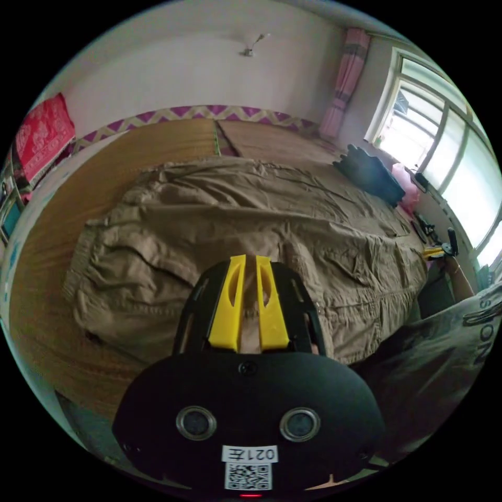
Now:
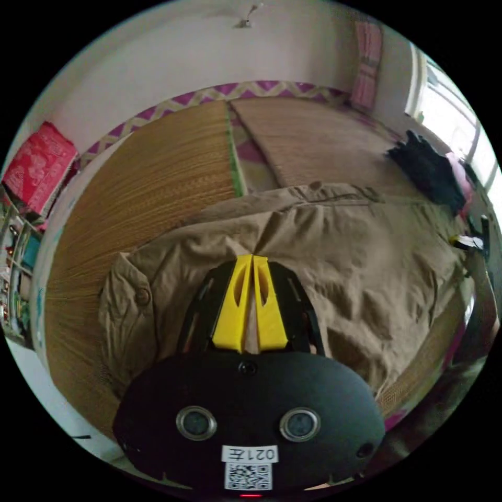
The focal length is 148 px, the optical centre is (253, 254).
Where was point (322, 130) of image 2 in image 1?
[283, 147]
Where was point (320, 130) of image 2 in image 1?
[281, 147]
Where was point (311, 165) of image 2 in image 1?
[268, 162]
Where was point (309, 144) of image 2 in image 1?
[270, 153]
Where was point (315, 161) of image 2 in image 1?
[271, 161]
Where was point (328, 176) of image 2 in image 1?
[278, 168]
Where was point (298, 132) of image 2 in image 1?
[264, 145]
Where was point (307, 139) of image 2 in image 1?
[270, 150]
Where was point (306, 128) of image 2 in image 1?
[271, 144]
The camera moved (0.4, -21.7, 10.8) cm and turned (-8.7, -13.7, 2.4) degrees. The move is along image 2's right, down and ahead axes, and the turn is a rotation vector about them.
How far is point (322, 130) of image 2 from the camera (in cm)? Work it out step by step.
Match in image 1: (283, 147)
Lens distortion: too large to triangulate
Depth ≈ 47.9 cm
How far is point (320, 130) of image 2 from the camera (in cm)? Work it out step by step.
Match in image 1: (281, 147)
Lens distortion: too large to triangulate
Depth ≈ 47.3 cm
